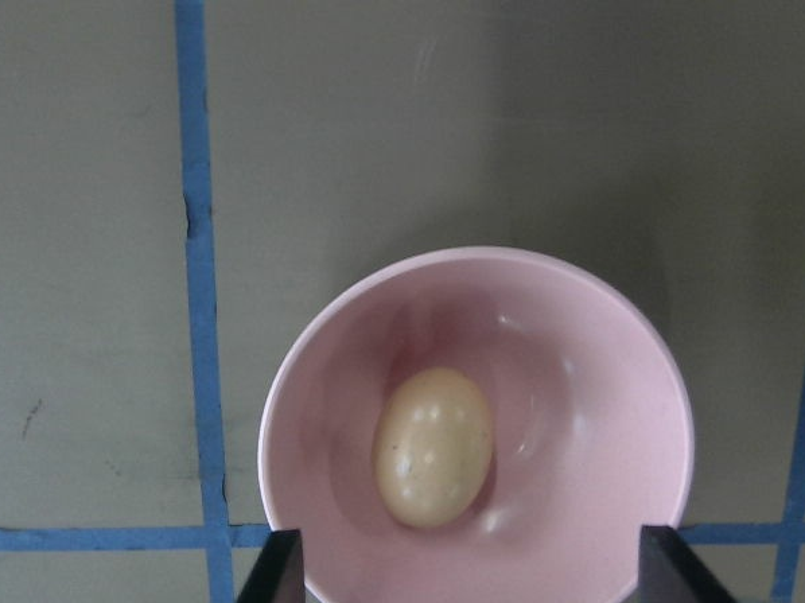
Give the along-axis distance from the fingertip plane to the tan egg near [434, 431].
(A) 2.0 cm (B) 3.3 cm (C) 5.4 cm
(C)
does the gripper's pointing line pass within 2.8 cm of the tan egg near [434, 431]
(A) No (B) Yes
(B)
